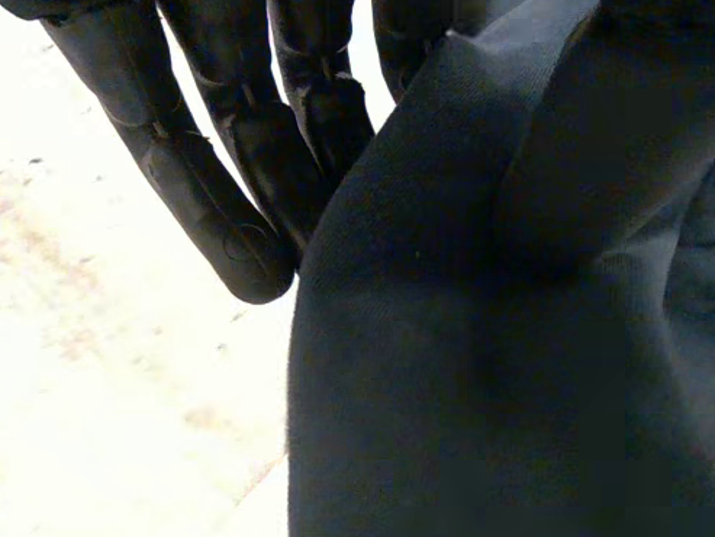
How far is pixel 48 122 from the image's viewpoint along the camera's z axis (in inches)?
24.25

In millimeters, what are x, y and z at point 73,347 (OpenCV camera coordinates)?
(-289, 81, 593)

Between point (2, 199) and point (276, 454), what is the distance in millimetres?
401

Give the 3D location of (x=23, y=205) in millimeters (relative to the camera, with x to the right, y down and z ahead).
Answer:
(-331, -62, 590)

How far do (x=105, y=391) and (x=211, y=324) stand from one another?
0.133 metres

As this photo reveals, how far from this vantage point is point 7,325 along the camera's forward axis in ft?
1.853

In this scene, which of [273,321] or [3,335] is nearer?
[3,335]

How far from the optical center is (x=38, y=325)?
22.77 inches

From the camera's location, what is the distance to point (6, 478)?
54.2 centimetres

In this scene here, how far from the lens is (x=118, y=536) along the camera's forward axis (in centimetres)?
58.2

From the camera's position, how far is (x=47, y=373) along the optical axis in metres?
0.576

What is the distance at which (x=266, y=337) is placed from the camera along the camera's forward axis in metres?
0.712

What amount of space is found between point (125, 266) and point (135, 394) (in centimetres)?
13.8

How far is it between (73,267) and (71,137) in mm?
139

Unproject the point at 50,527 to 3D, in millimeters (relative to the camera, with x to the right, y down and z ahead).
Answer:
(-297, 251, 552)

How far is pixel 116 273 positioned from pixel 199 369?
138 millimetres

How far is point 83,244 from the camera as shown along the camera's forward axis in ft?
2.017

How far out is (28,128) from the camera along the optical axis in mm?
604

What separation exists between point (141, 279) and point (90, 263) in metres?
0.053
